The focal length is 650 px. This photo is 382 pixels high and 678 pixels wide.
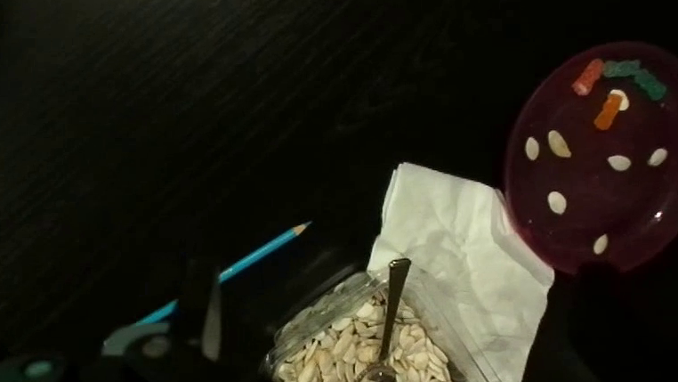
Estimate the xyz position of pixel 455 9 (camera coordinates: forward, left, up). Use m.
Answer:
(0.493, -0.083, 0.132)

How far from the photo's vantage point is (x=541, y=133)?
529 millimetres

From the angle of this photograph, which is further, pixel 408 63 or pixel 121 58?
pixel 408 63

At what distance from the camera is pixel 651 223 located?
1.874 ft

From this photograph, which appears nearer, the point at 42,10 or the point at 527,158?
the point at 42,10

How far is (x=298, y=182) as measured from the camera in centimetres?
47.9

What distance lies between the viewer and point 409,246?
1.669ft

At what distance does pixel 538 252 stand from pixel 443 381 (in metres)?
0.126

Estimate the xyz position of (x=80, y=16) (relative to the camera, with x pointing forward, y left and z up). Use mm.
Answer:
(411, 166, 113)

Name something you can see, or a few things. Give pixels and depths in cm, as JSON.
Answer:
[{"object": "metal tea spoon", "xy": [394, 308], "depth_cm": 44.8}]

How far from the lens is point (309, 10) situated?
45.8cm

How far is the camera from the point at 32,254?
1.399 feet

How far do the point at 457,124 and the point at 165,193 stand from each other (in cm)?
22.5

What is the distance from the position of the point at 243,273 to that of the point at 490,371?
0.225 metres

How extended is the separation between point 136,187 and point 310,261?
14.1 cm

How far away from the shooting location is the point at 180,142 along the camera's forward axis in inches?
17.54

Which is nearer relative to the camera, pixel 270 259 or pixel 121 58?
pixel 121 58

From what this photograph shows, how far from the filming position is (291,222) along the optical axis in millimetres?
482
